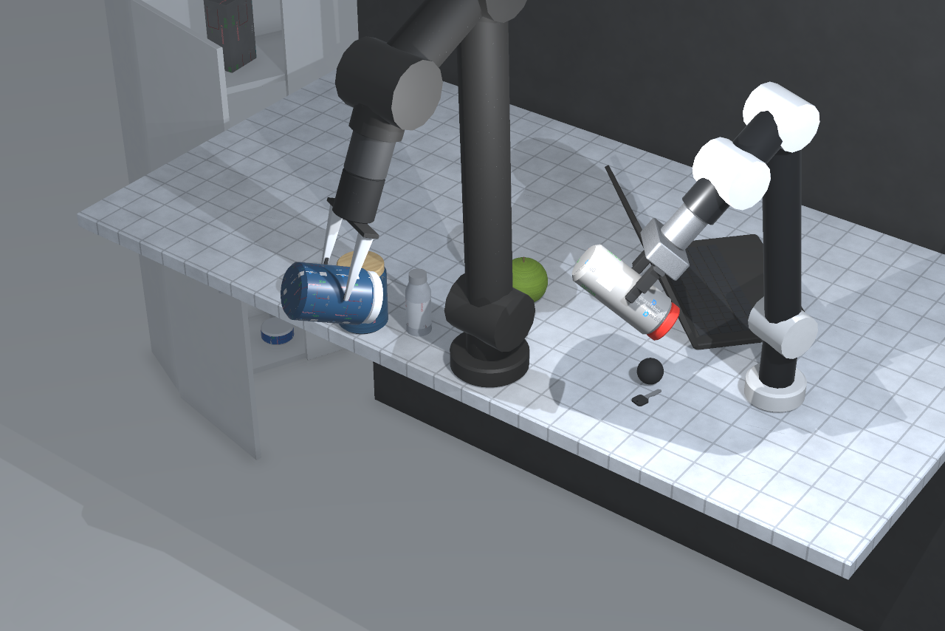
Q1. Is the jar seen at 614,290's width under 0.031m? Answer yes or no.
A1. no

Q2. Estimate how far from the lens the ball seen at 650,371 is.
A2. 2.7m

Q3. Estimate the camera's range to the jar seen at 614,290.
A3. 2.4m

